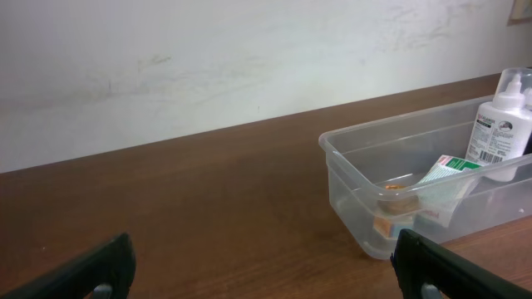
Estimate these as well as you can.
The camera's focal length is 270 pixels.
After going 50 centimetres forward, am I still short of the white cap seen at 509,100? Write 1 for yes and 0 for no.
0
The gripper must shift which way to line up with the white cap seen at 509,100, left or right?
right
